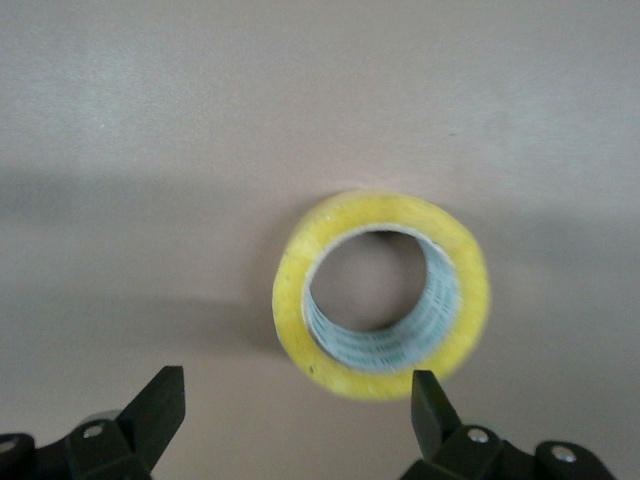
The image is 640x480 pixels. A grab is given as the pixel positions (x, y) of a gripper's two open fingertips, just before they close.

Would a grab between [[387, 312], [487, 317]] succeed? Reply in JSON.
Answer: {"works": true}

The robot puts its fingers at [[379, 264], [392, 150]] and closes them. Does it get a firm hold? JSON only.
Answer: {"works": true}

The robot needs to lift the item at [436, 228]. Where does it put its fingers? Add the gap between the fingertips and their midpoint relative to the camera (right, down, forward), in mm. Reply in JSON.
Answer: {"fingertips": [[270, 332], [335, 301]], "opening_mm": 43, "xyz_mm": [-12, 42, 226]}

